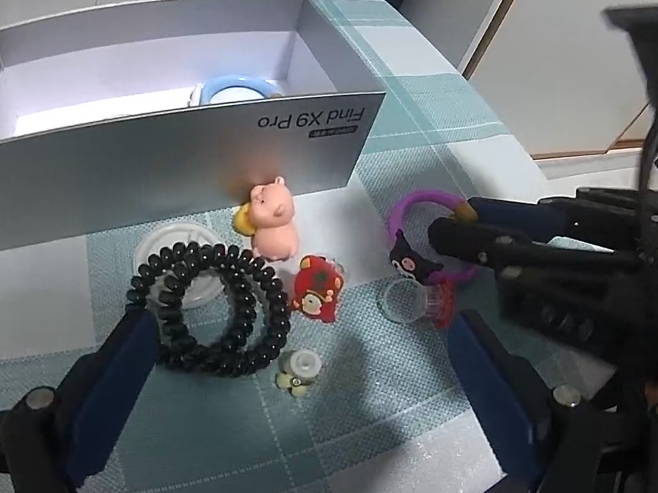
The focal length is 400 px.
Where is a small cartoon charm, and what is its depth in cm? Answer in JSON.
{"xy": [317, 285], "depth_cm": 15.5}
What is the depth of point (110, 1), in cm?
105.9
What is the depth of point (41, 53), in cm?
17.2
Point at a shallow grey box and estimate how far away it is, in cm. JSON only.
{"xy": [71, 130], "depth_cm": 11.8}
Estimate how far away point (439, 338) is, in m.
0.167
